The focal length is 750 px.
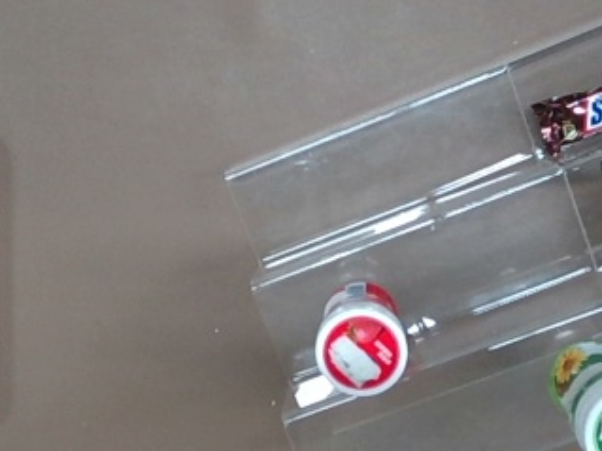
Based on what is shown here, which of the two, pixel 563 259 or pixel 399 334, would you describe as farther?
pixel 563 259

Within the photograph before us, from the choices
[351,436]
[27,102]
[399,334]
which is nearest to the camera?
[399,334]

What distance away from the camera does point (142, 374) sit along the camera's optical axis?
61.0 cm

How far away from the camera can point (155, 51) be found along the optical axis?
574 mm

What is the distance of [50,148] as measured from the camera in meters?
0.59

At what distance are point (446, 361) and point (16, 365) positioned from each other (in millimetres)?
347

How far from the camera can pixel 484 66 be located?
0.55 meters

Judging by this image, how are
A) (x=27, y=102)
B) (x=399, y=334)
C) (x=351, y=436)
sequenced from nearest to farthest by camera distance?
1. (x=399, y=334)
2. (x=351, y=436)
3. (x=27, y=102)

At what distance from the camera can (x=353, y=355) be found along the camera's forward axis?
1.318 ft

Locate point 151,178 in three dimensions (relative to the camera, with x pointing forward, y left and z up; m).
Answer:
(0.587, 0.115, 0.037)

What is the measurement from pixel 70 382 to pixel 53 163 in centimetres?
17.7

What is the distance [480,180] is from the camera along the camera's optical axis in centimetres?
55.9

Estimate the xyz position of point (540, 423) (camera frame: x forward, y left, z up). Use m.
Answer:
(0.501, -0.163, -0.135)

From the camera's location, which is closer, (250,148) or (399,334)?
(399,334)

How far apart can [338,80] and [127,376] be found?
0.29 metres

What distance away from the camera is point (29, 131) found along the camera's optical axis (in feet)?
1.95

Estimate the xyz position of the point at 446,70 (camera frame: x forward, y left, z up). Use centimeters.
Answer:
(55.4, -10.8, 11.5)

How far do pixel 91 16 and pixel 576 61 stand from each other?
364 mm

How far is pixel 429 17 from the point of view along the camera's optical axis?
552 millimetres

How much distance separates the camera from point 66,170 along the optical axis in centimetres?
59.4

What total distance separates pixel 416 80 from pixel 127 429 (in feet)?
1.19

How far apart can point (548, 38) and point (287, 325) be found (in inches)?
11.42
